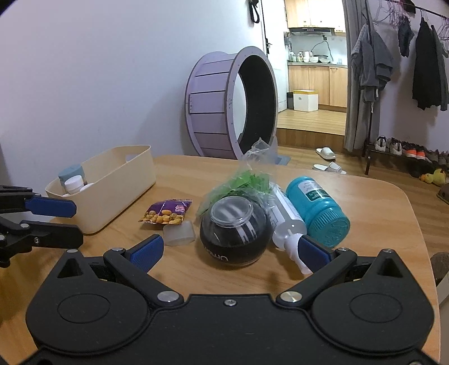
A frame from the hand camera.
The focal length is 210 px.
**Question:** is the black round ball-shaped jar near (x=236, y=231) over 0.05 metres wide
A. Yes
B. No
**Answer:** A.

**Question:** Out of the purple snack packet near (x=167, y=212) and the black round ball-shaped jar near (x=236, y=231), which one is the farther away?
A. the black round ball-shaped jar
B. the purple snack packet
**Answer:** B.

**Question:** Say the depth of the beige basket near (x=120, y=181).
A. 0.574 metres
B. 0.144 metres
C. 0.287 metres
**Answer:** C.

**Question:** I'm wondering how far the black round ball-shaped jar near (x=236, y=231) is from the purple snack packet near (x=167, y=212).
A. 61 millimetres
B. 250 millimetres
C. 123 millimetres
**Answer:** C.

